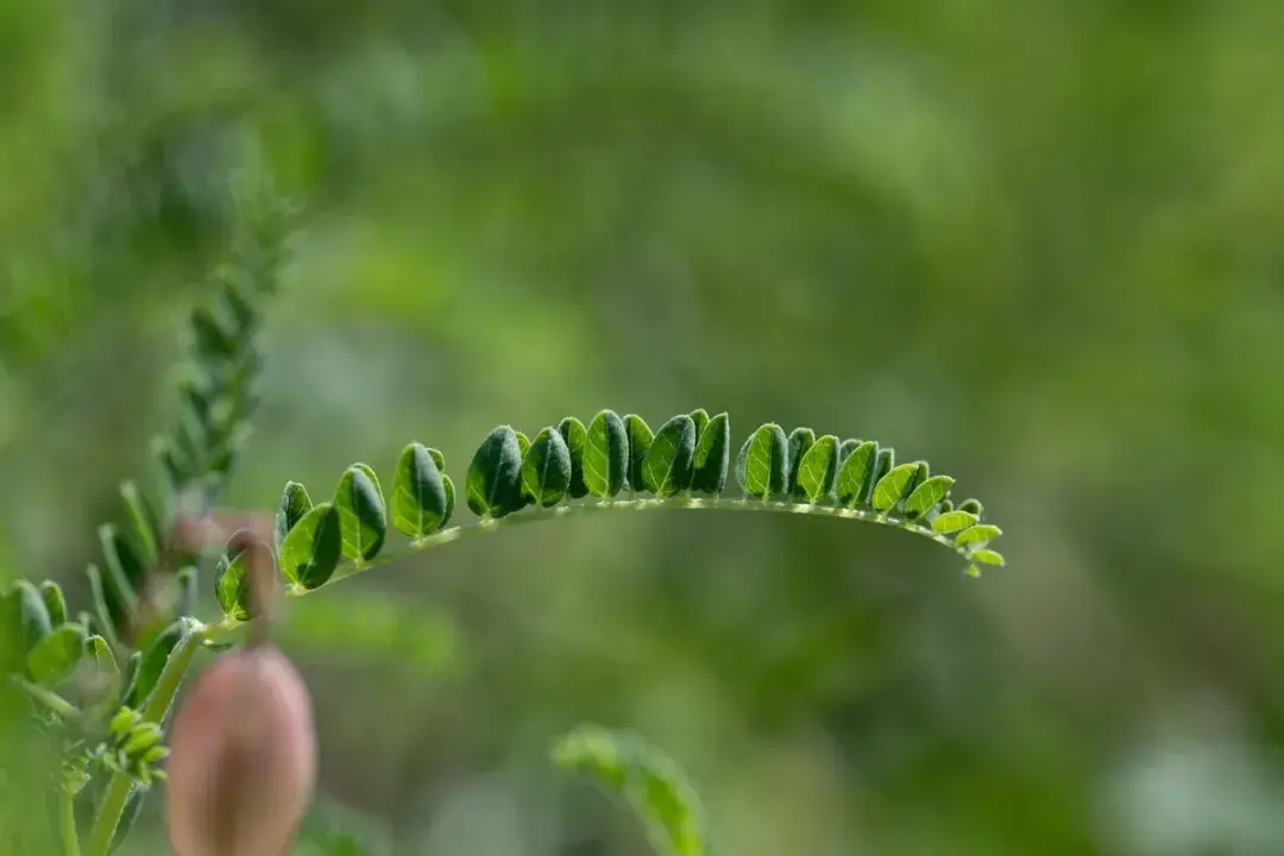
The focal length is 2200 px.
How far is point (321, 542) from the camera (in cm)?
23.5
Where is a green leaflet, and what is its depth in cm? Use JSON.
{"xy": [362, 514], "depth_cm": 23.9}
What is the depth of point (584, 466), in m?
0.251
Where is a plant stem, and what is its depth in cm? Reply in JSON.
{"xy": [609, 504], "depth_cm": 24.6}
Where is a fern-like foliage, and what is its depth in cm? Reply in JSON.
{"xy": [593, 486], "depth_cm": 25.0}
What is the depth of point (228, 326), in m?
0.291
